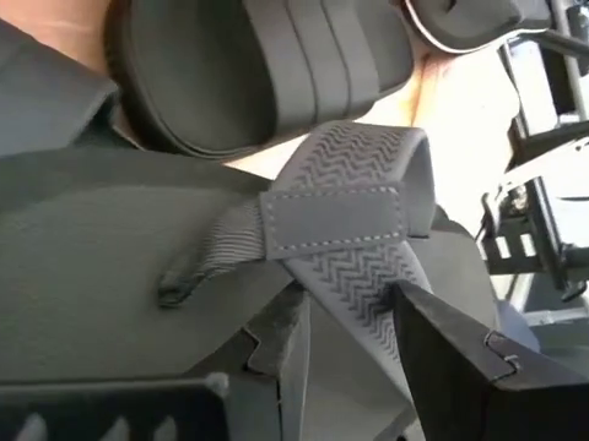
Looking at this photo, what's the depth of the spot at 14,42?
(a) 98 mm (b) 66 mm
(a) 98 mm
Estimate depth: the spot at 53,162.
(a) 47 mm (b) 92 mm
(b) 92 mm
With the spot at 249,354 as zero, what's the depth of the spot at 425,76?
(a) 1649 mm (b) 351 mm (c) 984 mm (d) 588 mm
(b) 351 mm
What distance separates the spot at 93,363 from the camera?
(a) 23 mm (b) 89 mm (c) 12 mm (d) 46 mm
(b) 89 mm
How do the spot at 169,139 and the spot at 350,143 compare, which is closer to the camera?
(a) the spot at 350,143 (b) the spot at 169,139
(a) the spot at 350,143
